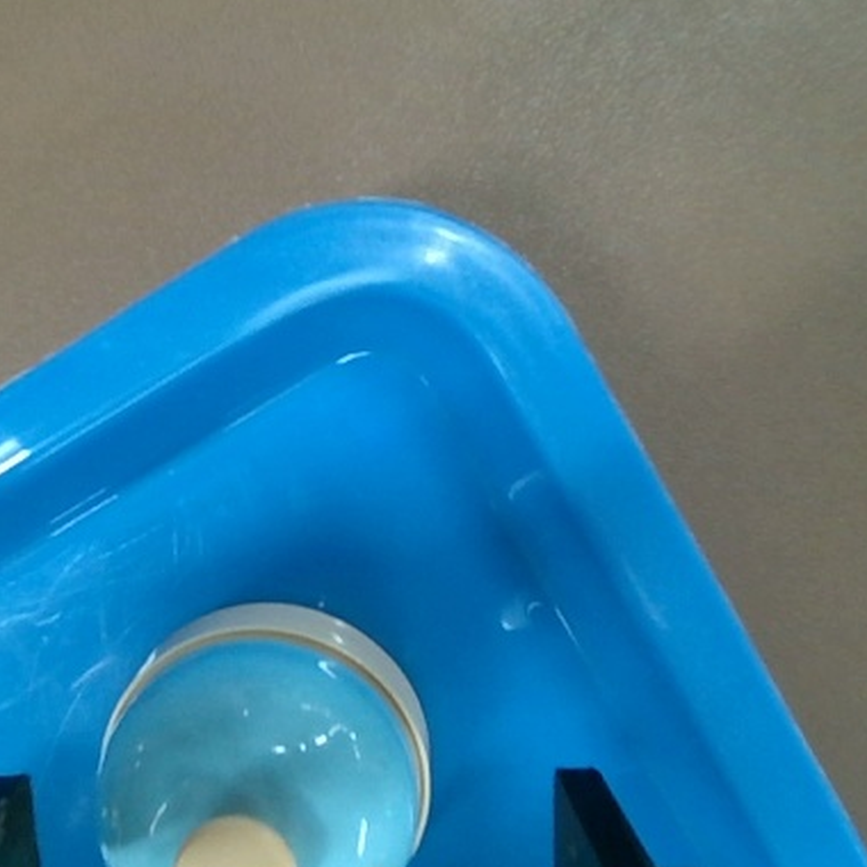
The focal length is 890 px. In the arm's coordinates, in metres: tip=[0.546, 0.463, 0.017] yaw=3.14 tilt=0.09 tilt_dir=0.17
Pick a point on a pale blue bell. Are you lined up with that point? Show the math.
Pale blue bell: pixel (268, 779)
Going straight down, the gripper lands at: (293, 788)
Offset right in the picture ≈ -0.002 m
Offset up in the picture ≈ 0.012 m
Picture right, in the arm's axes = (cos(yaw), sin(yaw)) = (cos(3.14), sin(3.14)) = (-1.000, 0.002)
Picture up, in the arm's axes = (-sin(yaw), cos(yaw)) = (-0.002, -1.000)
Move = offset right × picture right + offset up × picture up = -0.002 × (-1.000, 0.002) + 0.012 × (-0.002, -1.000) = (0.002, -0.012) m
Goal = tip + move = (0.546, 0.463) + (0.002, -0.012) = (0.548, 0.451) m
Length of the move = √(0.002² + (-0.012)²) = 0.012 m
Lined up (within 0.02 m)? 0.012 < 0.02, so yes
